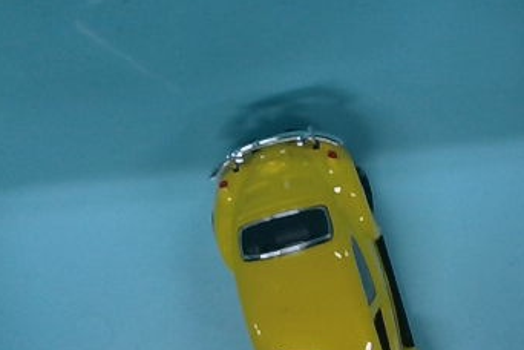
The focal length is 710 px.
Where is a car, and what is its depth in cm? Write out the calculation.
Position in the image: (301, 243)
Endpoints: (247, 324), (393, 278)
Apparent size = sqrt((393 - 247)**2 + (324 - 278)**2) = 153 px
Physical size ~ 4.5 cm
Distance = focal length * physical size / apparent size = 710 * 4.5 / 153 = 20.9 cm
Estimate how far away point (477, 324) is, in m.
0.23
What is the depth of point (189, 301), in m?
0.24
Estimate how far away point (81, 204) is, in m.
0.23
